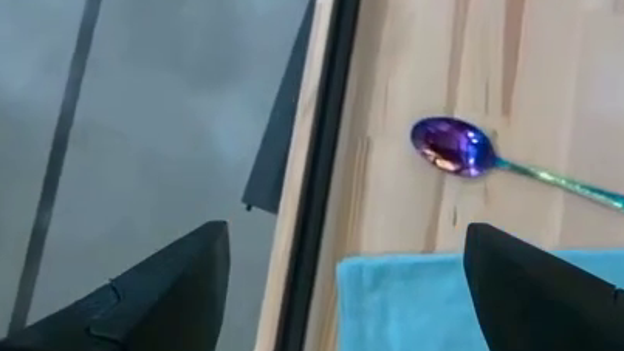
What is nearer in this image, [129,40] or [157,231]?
[157,231]

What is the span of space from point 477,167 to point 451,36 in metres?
0.118

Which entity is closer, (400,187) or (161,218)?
(400,187)

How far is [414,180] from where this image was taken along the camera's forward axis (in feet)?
1.365

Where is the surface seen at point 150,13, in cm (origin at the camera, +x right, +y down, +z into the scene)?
(-54.1, -54.7, 166.4)

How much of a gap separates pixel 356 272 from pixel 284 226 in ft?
0.254

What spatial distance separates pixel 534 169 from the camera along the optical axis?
382 mm

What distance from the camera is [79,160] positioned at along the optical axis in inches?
66.08

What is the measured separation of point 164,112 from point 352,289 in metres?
1.307

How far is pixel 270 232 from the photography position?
1.390 meters

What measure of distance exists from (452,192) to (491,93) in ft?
0.283

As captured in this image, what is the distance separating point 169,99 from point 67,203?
0.503m

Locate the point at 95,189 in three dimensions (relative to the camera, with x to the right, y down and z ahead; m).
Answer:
(-0.709, 0.045, 1.635)

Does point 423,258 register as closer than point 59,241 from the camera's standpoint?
Yes

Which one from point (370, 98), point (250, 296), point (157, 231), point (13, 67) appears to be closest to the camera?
point (370, 98)

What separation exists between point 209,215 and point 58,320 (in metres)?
1.433

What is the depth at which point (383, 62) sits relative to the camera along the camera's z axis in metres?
0.441

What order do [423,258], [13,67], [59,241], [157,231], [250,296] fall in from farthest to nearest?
[13,67]
[59,241]
[157,231]
[250,296]
[423,258]

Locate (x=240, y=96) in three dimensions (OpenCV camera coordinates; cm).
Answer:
(-21.2, -23.6, 149.2)

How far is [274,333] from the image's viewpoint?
0.423 meters

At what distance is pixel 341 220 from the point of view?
1.420ft

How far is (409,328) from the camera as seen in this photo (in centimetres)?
39.2

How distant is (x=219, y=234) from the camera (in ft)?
0.319
